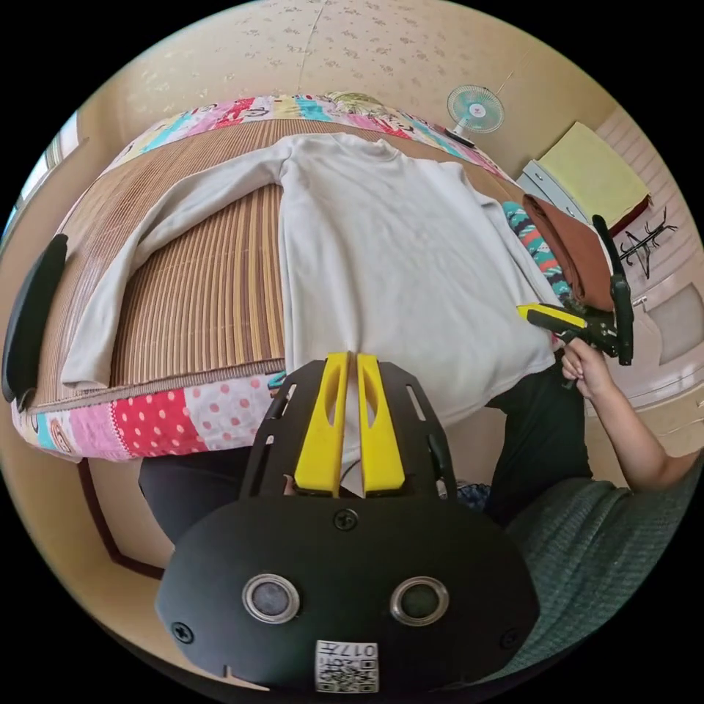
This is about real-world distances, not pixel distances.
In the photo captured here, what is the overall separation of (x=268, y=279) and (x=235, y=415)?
0.145 meters

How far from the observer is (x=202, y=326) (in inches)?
6.91

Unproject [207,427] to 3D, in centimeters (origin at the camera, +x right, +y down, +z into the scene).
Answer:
(-14.2, 6.6, 16.4)

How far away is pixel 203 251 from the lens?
199 mm

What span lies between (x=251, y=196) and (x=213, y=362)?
26.0 centimetres

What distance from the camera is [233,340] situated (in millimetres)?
181

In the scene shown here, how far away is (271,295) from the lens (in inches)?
7.92

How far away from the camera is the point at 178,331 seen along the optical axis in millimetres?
167

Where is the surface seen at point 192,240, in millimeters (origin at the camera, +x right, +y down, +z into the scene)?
(-216, -159, 198)

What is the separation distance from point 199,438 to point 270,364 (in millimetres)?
107

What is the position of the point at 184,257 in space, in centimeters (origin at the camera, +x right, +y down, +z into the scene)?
(-21.5, -12.8, 19.0)

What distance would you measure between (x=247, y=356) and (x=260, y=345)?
0.054 feet

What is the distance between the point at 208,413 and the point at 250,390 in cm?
4.9

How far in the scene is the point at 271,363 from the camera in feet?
0.606

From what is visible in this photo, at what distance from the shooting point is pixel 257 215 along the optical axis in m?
0.227

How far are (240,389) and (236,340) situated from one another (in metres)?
0.047

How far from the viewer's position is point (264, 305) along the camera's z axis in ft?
0.649

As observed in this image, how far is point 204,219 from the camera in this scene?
0.696 ft
